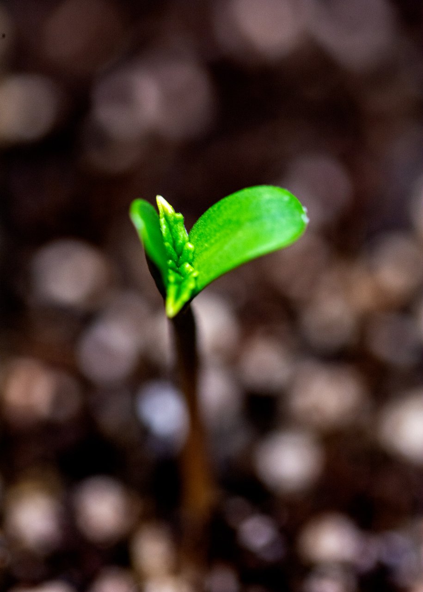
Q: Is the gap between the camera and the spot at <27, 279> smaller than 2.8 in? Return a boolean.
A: False
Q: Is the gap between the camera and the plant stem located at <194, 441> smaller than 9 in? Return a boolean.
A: True
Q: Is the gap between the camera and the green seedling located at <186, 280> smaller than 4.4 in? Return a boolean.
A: True
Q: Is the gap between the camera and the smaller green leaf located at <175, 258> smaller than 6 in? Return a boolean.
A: True
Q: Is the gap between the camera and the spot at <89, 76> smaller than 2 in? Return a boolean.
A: False
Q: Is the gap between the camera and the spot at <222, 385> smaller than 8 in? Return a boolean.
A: True
